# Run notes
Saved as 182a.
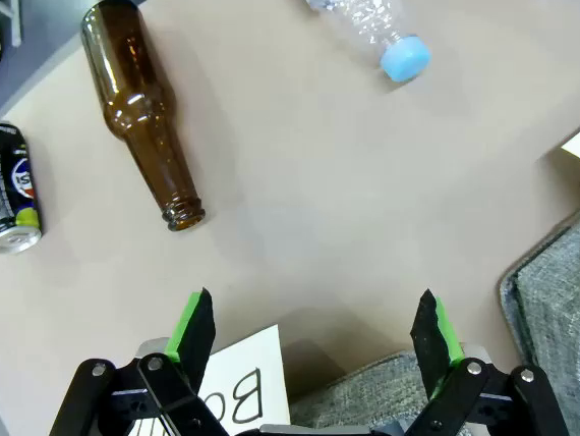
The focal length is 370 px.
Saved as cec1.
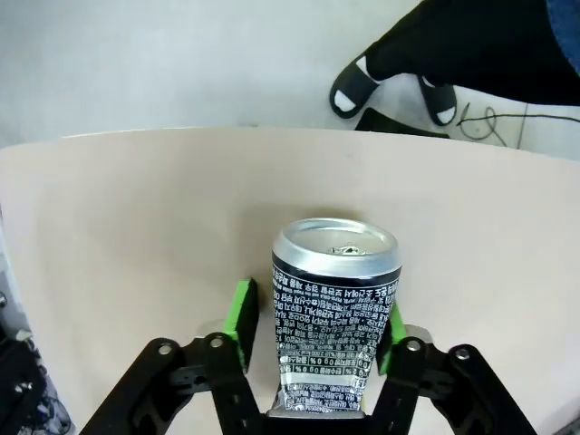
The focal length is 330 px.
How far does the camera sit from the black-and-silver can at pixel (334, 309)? 11.0 cm
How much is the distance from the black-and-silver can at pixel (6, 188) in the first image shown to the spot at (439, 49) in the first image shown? 36.8 cm
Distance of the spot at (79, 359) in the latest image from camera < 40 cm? yes
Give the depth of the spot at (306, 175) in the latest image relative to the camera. 14.3 cm
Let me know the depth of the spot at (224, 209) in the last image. 14.4 cm
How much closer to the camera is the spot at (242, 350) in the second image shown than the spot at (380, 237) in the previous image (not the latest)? 12.2 cm
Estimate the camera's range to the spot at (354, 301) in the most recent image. 10.8 cm
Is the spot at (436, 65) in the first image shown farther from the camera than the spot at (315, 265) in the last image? yes
